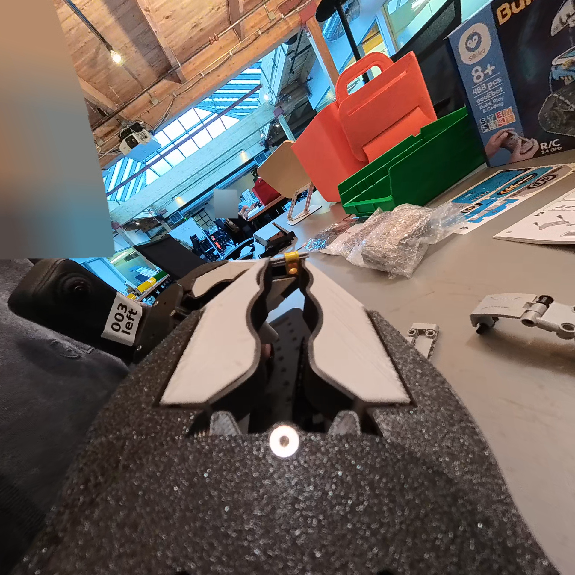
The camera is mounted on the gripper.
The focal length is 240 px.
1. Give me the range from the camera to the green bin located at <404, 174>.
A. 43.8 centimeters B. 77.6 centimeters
A.
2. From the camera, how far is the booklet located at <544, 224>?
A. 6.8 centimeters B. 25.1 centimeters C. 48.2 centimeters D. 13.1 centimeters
B.
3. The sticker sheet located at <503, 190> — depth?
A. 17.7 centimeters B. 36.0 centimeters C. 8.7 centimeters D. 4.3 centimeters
B.
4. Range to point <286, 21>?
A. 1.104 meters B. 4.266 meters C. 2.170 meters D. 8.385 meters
B.
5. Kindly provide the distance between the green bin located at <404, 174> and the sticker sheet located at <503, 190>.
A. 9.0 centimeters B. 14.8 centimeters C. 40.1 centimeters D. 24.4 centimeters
B.
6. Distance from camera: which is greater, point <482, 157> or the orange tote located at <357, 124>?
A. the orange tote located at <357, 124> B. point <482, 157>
A.
